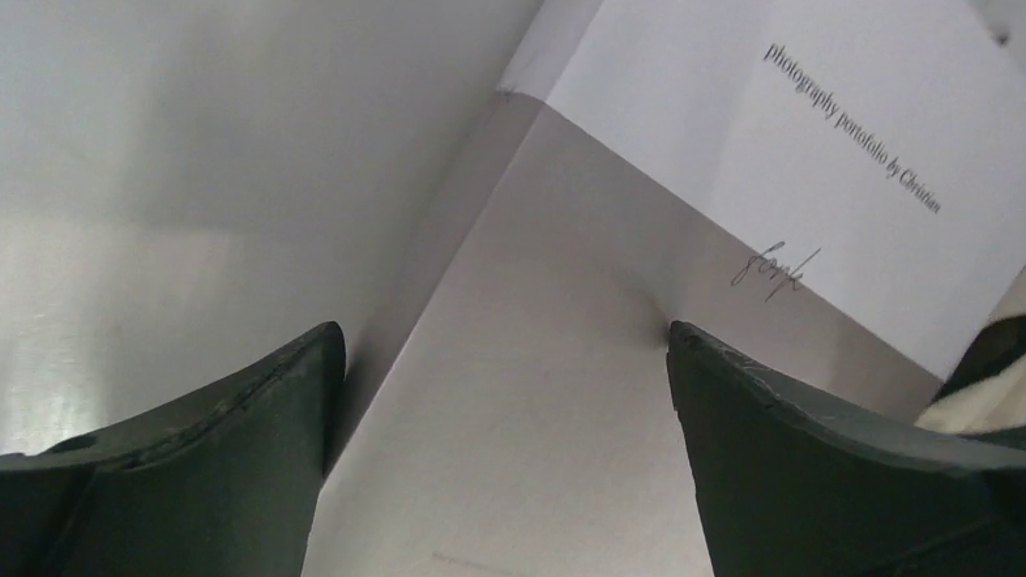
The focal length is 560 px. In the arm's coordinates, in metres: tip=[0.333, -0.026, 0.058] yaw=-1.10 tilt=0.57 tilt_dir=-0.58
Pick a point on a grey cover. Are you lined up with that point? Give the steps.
Grey cover: pixel (610, 343)
Going straight down, the gripper lands at: (507, 332)
Gap right in the image: about 0.025 m
Gap up in the image: about -0.006 m
Image right, in the arm's axes = (cos(yaw), sin(yaw)) = (cos(-1.10), sin(-1.10)) = (0.454, -0.891)
Image up, in the arm's axes = (-sin(yaw), cos(yaw)) = (0.891, 0.454)
Move = gap right * image right + gap up * image up = 0.025 * (0.454, -0.891) + (-0.006) * (0.891, 0.454) = (0.006, -0.025) m
Goal = tip + move = (0.333, -0.026) + (0.006, -0.025) = (0.339, -0.051) m
Length of the move = sqrt(0.006^2 + (-0.025)^2) = 0.026 m
Lined up (within 0.02 m)? 0.026 >= 0.02, so no
